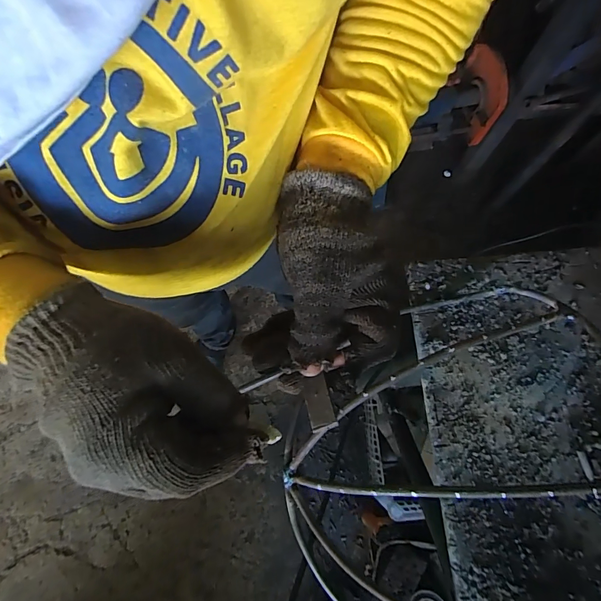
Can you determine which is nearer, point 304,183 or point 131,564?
point 304,183

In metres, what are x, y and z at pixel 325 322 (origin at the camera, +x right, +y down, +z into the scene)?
(0.015, 0.013, 0.235)

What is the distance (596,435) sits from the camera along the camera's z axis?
28.9 cm

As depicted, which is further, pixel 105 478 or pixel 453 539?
pixel 453 539

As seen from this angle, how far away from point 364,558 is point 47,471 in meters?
0.901

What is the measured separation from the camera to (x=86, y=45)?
14.0cm

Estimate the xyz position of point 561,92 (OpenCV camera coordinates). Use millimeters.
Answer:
(653, -518, 969)

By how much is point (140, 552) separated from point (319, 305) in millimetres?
1151

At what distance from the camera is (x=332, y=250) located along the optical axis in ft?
0.775

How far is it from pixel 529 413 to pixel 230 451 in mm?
230

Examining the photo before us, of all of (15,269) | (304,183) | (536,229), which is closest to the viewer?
(15,269)

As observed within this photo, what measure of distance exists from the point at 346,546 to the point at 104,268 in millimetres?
1058

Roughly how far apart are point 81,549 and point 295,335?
1184mm

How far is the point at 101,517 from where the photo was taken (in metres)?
1.057

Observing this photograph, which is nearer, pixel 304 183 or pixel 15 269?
pixel 15 269

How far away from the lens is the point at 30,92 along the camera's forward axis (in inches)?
6.13

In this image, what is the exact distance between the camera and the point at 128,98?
189 millimetres

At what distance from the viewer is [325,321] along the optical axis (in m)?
0.235

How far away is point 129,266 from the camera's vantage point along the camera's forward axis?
277mm

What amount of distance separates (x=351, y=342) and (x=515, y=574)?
200mm

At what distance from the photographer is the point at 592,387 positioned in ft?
0.987

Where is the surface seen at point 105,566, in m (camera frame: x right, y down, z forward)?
(-0.520, 0.711, 1.038)

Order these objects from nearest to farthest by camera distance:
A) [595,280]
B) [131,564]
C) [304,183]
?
[304,183], [595,280], [131,564]
